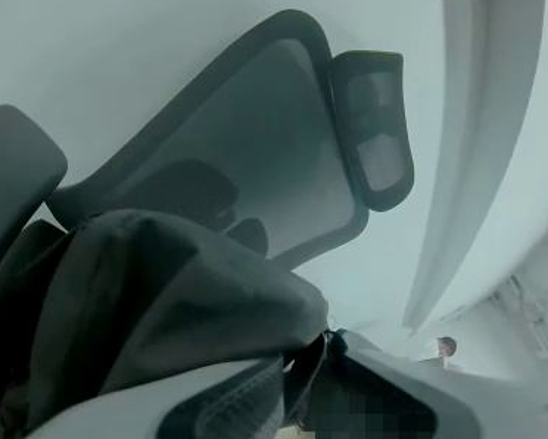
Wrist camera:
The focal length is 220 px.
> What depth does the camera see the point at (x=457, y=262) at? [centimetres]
About 93.3 cm.
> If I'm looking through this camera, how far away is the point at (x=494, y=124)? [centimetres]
About 46.2 cm.
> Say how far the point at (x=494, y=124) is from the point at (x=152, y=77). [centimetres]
About 84.8 cm.
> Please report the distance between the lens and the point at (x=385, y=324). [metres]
About 1.971 m.
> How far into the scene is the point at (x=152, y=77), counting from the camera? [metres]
About 0.294 m.
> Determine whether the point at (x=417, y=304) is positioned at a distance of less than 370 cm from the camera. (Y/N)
Y.
